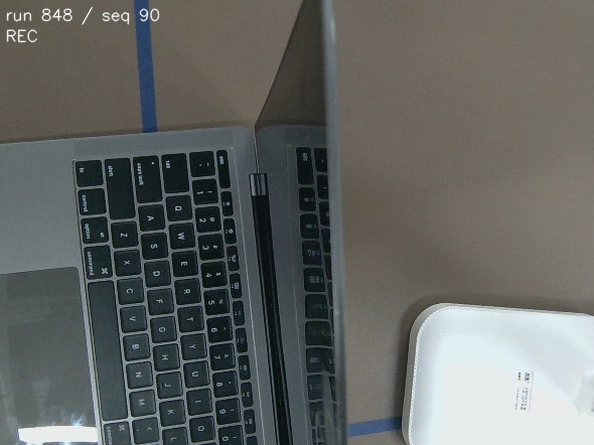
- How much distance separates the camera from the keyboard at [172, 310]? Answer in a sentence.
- Its depth is about 31.6 centimeters.
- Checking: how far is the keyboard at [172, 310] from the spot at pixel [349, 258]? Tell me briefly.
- ~12.9 centimeters
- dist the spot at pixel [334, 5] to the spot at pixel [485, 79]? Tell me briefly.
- Around 12.6 centimeters.
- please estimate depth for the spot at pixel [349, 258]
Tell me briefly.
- Around 33.8 centimeters.
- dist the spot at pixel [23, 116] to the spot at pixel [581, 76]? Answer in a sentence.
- I'd say 40.9 centimeters.
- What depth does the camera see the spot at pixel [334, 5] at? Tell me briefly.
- About 33.8 centimeters from the camera.
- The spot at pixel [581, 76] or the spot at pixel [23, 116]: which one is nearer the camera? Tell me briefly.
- The spot at pixel [23, 116], it seems.
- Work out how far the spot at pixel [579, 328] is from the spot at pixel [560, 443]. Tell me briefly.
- Around 8.8 centimeters, point to point.
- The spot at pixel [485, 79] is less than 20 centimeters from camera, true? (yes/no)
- no
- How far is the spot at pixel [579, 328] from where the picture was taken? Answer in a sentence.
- Its depth is about 35.4 centimeters.
